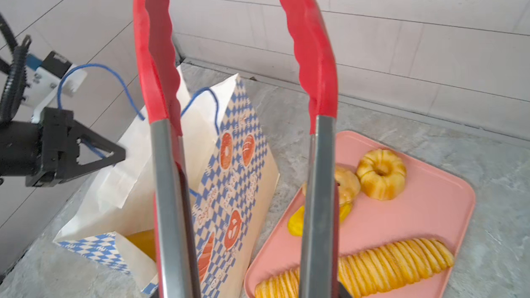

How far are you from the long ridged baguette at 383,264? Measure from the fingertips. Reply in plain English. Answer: Estimated at 438 mm.
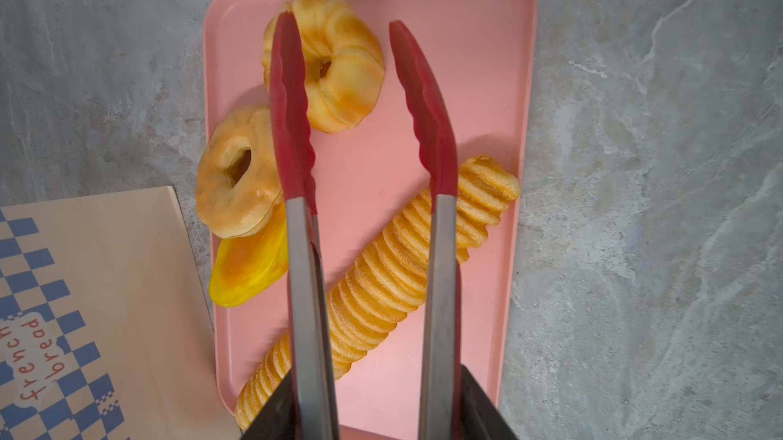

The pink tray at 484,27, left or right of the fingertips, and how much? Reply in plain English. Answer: From here, 75 mm right.
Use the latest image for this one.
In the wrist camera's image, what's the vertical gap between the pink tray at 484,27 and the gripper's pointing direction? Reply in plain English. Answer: The pink tray at 484,27 is 106 mm up.
